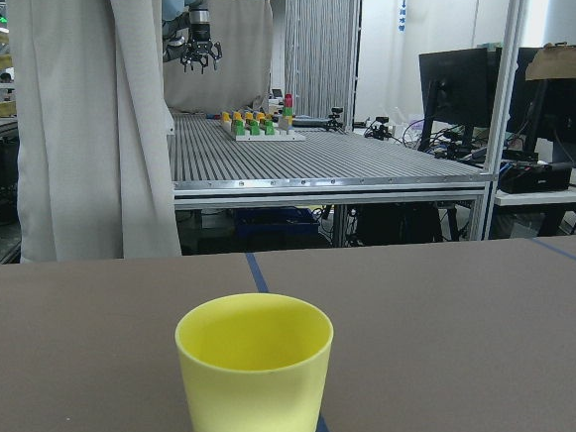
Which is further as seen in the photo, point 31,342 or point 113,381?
point 31,342

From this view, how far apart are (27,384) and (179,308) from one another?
144mm

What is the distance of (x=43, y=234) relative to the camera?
1020 mm

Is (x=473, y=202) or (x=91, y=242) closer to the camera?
(x=91, y=242)

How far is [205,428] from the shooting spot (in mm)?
218

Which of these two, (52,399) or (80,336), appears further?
(80,336)

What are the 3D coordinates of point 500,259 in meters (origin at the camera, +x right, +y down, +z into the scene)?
(0.265, 0.054, 0.580)

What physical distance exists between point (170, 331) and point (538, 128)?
1.620 metres

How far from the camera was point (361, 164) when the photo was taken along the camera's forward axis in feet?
4.608

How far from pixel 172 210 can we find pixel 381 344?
0.742 meters

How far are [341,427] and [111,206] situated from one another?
0.883 meters

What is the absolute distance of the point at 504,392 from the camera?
321mm

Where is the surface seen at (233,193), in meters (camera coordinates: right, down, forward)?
(-0.134, -0.055, 1.131)

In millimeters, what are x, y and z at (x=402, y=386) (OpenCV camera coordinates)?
(80, 121, 324)

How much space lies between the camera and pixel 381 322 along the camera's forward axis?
41.4cm

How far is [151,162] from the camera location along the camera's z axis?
99.1 centimetres

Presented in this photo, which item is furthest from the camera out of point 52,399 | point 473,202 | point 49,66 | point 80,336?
point 473,202

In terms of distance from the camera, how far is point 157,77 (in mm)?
961

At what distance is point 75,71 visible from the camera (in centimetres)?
93.9

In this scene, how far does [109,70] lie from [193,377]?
0.908m

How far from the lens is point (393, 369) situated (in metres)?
0.345

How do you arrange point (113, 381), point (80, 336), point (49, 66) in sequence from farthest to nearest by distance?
point (49, 66), point (80, 336), point (113, 381)

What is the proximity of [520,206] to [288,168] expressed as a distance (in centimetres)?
70.0
